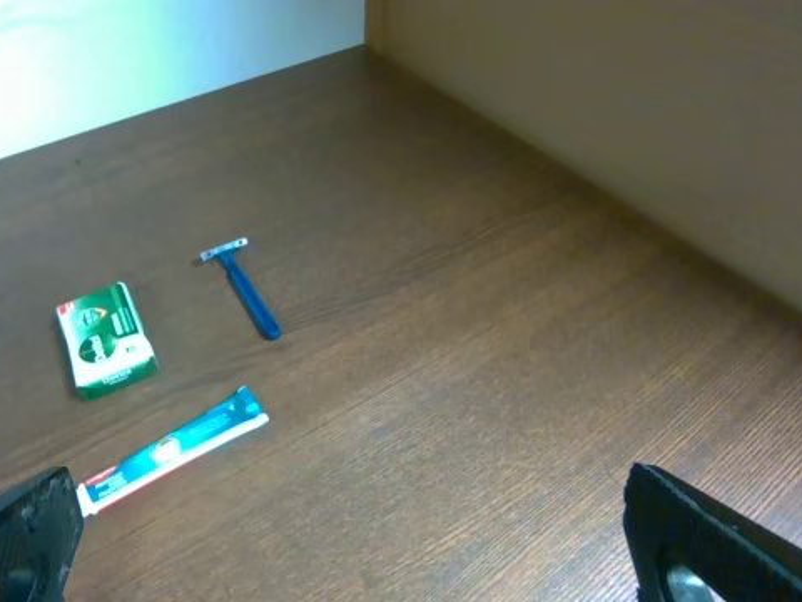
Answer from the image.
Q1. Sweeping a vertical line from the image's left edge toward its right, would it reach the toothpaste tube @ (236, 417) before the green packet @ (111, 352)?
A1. no

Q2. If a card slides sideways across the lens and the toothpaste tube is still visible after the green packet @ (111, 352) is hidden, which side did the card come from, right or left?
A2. left

